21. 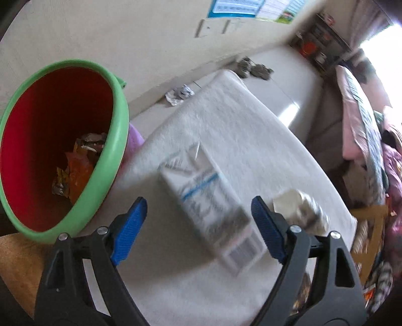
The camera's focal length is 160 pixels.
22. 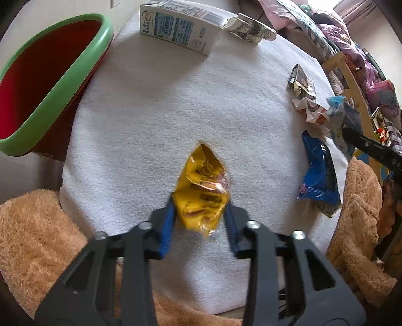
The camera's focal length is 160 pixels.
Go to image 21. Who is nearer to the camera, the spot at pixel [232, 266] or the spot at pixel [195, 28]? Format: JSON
{"answer": "spot at pixel [232, 266]"}
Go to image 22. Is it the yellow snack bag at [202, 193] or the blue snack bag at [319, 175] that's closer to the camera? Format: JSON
{"answer": "yellow snack bag"}
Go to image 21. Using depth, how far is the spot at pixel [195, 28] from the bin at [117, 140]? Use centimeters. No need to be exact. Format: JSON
{"answer_cm": 55}
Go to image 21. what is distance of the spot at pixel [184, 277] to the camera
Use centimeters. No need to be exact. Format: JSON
{"answer_cm": 13}
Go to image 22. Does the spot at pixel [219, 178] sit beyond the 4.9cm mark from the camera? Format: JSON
{"answer": true}
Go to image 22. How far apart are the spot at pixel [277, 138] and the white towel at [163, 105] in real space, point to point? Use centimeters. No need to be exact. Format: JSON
{"answer_cm": 14}
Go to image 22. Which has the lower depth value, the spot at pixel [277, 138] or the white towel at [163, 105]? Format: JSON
{"answer": "white towel at [163, 105]"}
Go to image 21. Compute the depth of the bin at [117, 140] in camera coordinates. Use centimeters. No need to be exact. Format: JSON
{"answer_cm": 12}
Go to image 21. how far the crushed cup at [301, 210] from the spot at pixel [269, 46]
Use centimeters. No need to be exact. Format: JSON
{"answer_cm": 157}
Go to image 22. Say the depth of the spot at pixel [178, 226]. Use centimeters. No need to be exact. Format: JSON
{"answer_cm": 12}
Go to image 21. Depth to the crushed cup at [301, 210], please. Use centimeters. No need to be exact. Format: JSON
{"answer_cm": 14}
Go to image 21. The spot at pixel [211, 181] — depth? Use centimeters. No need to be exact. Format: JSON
{"answer_cm": 11}
